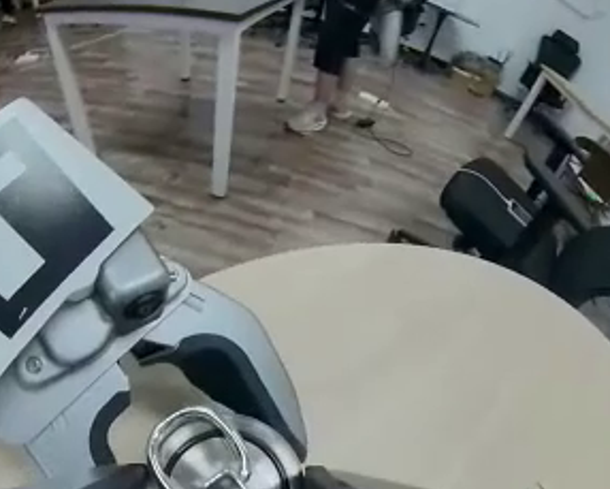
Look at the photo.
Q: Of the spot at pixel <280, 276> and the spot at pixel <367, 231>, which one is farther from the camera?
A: spot at pixel <367, 231>
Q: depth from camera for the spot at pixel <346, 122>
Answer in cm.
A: 217
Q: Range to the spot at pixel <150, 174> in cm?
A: 145
